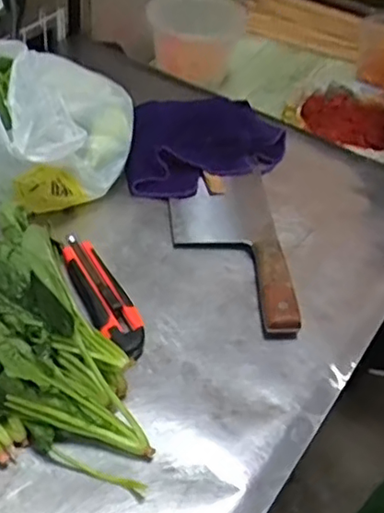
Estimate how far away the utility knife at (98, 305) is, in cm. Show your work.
Edges: (62, 244), (140, 355)
Actual size across the line of sight ≈ 12.9 cm
Size in the image = √((140 − 62)² + (355 − 244)²) = 136 px
Focal length ≈ 620 px
Distance from the camera = focal length × actual size ÷ size in the image = 620 × 12.9 ÷ 136 = 58.8 cm
